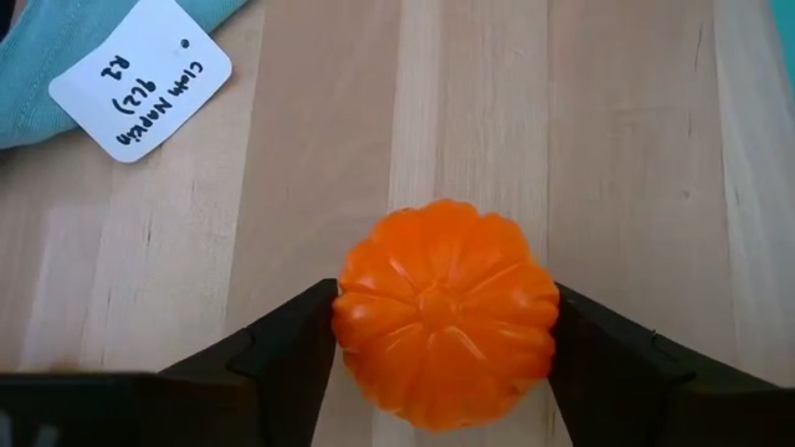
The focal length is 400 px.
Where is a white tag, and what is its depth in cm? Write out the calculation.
Location: (131, 92)
Endpoints: (87, 131), (198, 26)
Span in the image = sqrt((198 - 87)**2 + (131 - 26)**2) = 153 px
True span ~ 4.8 cm
Distance = focal length * true span / span in the image = 400 * 4.8 / 153 = 12.5 cm
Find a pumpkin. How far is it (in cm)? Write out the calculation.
Location: (445, 304)
Endpoints: (383, 219), (506, 413)
Span in the image = sqrt((506 - 383)**2 + (413 - 219)**2) = 230 px
True span ~ 4.5 cm
Distance = focal length * true span / span in the image = 400 * 4.5 / 230 = 7.8 cm
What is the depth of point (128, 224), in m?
0.12
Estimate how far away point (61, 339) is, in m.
0.12
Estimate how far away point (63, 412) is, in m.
0.04
